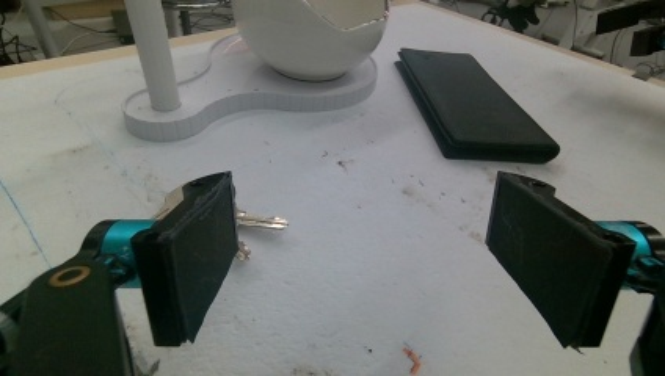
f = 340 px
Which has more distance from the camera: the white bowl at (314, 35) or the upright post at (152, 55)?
the white bowl

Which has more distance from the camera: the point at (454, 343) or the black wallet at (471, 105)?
the black wallet at (471, 105)

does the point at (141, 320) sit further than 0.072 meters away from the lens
yes

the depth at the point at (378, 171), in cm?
24.5 centimeters

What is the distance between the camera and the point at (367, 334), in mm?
155 millimeters

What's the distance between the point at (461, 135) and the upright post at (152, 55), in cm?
22.7 centimeters

